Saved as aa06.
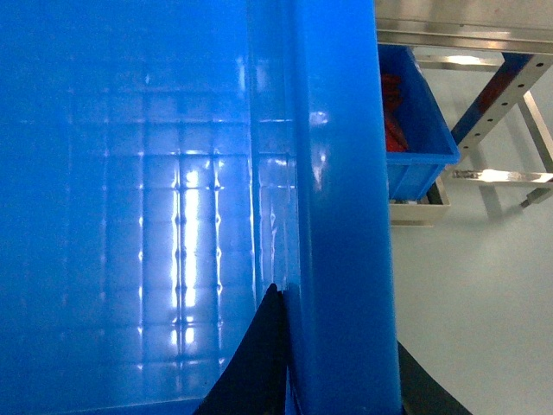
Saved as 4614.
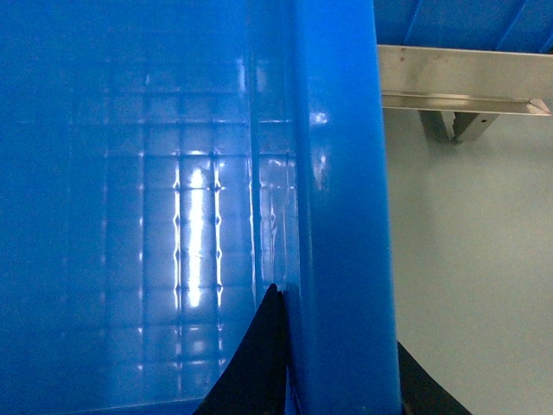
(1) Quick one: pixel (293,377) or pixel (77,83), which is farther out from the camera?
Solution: pixel (77,83)
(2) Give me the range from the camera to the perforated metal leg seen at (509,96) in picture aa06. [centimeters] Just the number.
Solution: 72.3
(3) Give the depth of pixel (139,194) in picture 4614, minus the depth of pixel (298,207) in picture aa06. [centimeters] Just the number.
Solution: 15.0
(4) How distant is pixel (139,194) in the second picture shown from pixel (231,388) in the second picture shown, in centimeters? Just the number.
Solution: 18.2
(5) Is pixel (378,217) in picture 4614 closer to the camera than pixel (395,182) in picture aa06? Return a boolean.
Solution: True
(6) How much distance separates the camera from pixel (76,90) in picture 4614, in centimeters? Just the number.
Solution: 22.1
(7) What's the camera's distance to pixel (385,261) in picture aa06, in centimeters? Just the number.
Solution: 6.3
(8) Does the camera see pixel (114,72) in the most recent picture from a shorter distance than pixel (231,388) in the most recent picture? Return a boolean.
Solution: False
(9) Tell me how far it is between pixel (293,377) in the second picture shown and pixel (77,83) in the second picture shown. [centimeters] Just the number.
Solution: 23.2
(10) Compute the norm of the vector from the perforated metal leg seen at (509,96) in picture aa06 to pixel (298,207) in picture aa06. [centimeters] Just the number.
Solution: 84.4
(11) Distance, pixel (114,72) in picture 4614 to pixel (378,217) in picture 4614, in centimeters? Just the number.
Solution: 22.9
